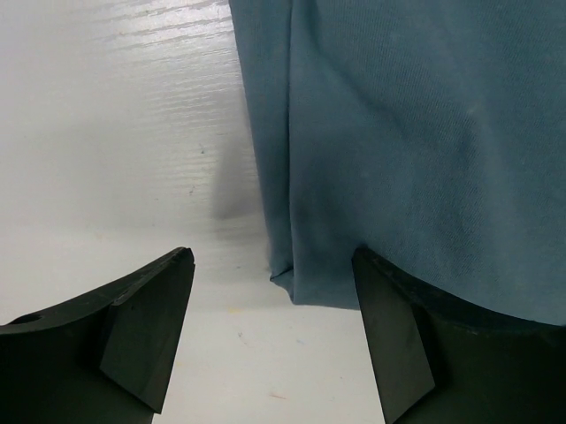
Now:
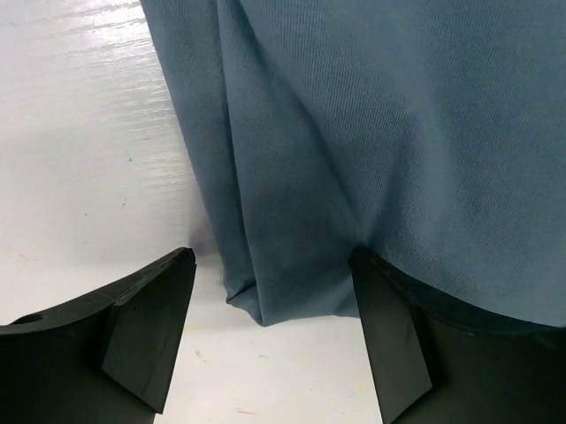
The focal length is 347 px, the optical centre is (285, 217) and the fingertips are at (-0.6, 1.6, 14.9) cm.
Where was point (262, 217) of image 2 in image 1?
[307, 203]
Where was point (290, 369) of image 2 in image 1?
[324, 356]
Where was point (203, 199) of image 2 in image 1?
[260, 186]
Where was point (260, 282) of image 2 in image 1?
[297, 265]
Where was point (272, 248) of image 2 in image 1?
[312, 233]
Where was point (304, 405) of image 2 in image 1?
[334, 393]
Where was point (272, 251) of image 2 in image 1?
[311, 236]
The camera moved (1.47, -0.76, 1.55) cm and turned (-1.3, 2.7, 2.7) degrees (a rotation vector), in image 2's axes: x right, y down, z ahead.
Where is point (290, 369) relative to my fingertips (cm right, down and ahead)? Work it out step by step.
Same point in image 1: (324, 356)
Lens distortion: small
Corrected for the turn = (324, 356) rotated by (1.3, -2.7, -2.7) degrees = (313, 345)
Parallax in y = 345 - 369 = -24 px
Pixels from centre = 345 - 217 = 128 px
Depth = (focal length * move down - pixels from centre * move ahead) / parallax = (347 * (-0.76) - 128 * 1.55) / (-24) = (-263.72 - 198.4) / (-24) = -462.12 / (-24) = 19.3 cm
Right of the camera = (x - centre x) * depth / focal length = (290 - 285) * 19.3 / 347 = 0.3 cm
Down from the camera = (y - centre y) * depth / focal length = (369 - 217) * 19.3 / 347 = 8.5 cm
Offset = (right, down, depth) - fingertips = (0.3, 8.5, 19.3) - (-0.6, 1.6, 14.9) = (0.9, 6.9, 4.4) cm
Between the fingers? no
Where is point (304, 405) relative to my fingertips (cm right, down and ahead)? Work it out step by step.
Same point in image 1: (334, 393)
Lens distortion: small
Corrected for the turn = (334, 393) rotated by (1.3, -2.7, -2.7) degrees = (325, 380)
Parallax in y = 380 - 405 = -25 px
Pixels from centre = 380 - 217 = 163 px
Depth = (focal length * move down - pixels from centre * move ahead) / parallax = (347 * (-0.76) - 163 * 1.55) / (-25) = (-263.72 - 252.65) / (-25) = -516.37 / (-25) = 20.7 cm
Right of the camera = (x - centre x) * depth / focal length = (304 - 285) * 20.7 / 347 = 1.1 cm
Down from the camera = (y - centre y) * depth / focal length = (405 - 217) * 20.7 / 347 = 11.2 cm
Offset = (right, down, depth) - fingertips = (1.1, 11.2, 20.7) - (-0.6, 1.6, 14.9) = (1.7, 9.6, 5.8) cm
Between the fingers? no
